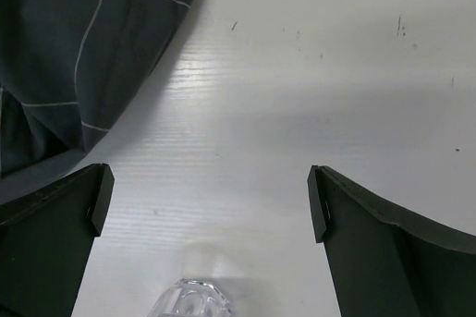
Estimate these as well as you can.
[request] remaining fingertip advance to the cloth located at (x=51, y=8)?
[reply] approximately 12.1 centimetres
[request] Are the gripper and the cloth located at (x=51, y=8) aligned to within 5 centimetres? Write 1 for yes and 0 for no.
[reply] 0
